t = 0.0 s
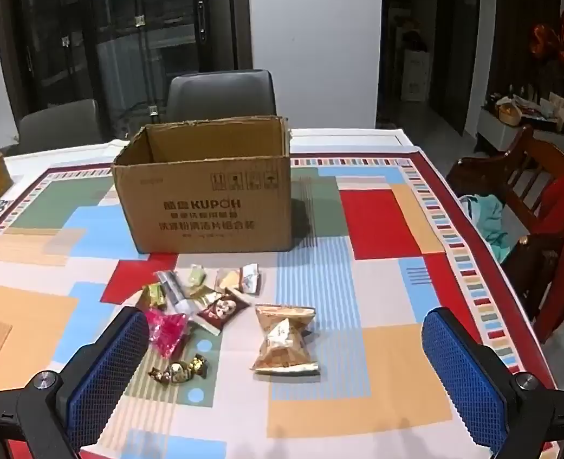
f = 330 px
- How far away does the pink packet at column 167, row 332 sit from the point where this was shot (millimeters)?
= 337
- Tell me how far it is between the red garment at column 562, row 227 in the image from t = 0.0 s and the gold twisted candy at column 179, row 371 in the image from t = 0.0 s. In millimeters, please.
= 752
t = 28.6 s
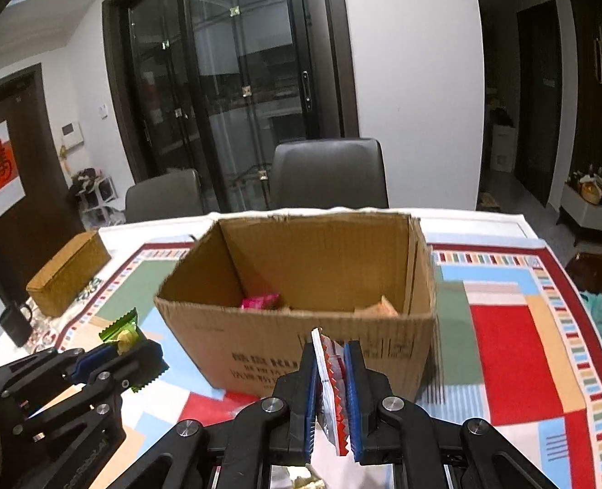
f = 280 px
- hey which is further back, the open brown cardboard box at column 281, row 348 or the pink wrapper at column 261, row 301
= pink wrapper
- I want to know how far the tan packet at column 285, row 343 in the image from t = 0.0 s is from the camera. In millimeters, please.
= 319
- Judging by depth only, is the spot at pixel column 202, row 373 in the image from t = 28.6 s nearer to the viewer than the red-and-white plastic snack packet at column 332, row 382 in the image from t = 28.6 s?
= no
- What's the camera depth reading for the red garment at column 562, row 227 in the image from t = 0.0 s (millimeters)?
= 532
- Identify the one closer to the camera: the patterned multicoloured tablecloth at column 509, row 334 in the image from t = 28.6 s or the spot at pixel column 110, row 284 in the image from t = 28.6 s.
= patterned multicoloured tablecloth at column 509, row 334 in the image from t = 28.6 s
